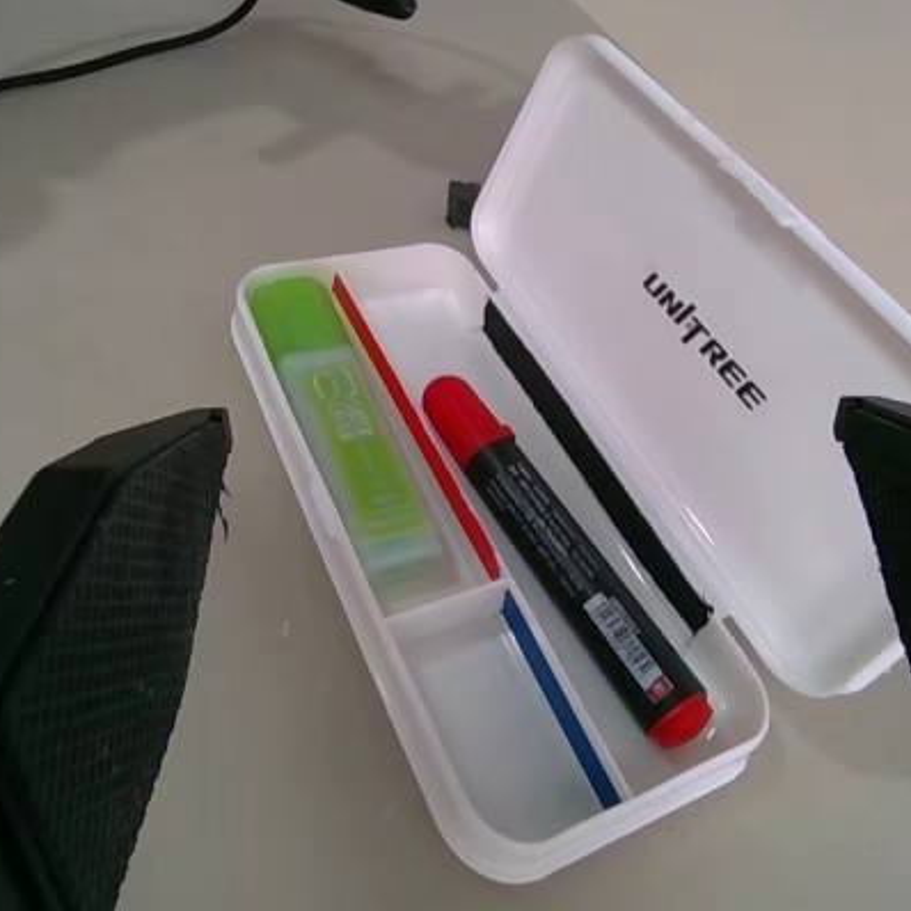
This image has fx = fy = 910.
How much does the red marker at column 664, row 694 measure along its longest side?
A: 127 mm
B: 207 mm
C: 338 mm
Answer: A: 127 mm
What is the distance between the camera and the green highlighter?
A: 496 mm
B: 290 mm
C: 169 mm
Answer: B: 290 mm
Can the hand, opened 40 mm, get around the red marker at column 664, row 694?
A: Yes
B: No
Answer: A: Yes
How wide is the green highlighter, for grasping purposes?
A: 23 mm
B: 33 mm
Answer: A: 23 mm
